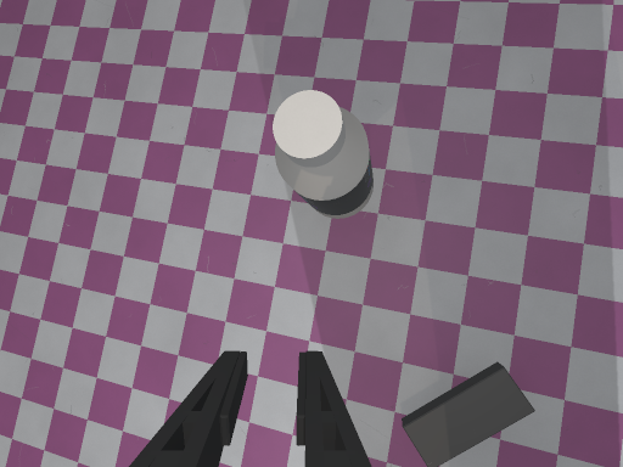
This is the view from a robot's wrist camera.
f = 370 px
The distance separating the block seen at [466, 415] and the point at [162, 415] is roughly 205 millimetres.
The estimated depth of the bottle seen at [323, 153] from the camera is 152 millimetres.
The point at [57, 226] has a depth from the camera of 301 millimetres.
